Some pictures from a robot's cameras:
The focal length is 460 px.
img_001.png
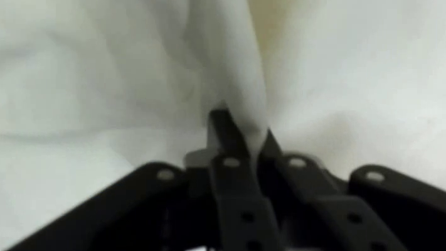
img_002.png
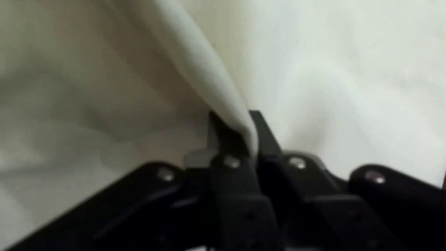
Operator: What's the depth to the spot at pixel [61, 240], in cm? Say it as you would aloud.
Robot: nine centimetres
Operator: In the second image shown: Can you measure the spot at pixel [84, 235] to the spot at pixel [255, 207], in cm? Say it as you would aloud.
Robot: four centimetres
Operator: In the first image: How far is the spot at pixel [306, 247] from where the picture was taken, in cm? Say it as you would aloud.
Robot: eleven centimetres
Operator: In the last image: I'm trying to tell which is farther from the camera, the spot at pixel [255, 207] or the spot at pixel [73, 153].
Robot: the spot at pixel [73, 153]
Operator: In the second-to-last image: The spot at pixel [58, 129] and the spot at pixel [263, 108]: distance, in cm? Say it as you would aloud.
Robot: twelve centimetres
